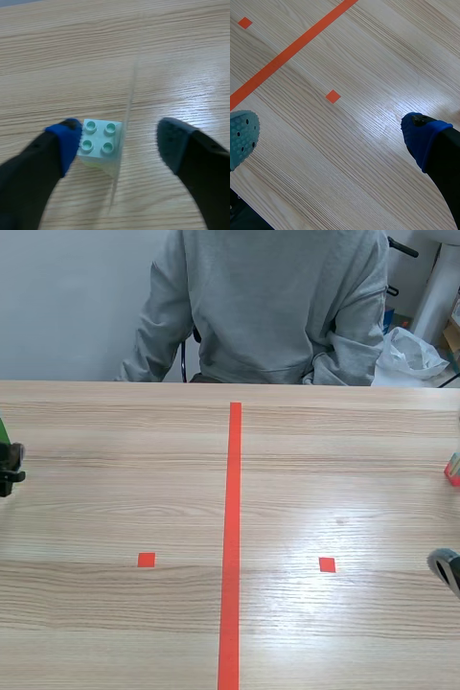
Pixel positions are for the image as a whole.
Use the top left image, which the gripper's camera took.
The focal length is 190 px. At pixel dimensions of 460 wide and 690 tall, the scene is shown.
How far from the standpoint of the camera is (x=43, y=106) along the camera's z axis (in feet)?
0.708

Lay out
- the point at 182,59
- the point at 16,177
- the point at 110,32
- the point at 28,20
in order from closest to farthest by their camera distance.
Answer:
the point at 16,177 < the point at 182,59 < the point at 110,32 < the point at 28,20

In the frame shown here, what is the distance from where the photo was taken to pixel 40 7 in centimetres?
30.7

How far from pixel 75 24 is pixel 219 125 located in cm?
23.5

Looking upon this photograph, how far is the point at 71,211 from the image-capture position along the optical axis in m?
0.163

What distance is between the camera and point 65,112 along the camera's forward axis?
0.210 meters

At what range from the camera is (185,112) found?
0.657ft

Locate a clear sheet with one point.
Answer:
[125, 129]

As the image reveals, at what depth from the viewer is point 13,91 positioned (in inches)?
9.03

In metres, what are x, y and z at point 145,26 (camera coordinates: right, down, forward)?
(0.042, -0.124, 0.266)

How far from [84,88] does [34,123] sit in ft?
0.232

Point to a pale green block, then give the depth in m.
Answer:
(98,141), 0.151 m

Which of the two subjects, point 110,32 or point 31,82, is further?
point 110,32

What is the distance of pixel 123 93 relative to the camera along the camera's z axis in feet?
0.709

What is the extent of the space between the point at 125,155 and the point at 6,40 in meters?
0.248

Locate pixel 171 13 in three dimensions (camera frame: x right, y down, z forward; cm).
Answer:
(8.0, -14.5, 27.4)

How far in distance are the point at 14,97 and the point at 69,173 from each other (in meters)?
0.121

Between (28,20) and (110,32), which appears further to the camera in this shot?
(28,20)

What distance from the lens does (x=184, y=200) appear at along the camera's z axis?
0.530 ft
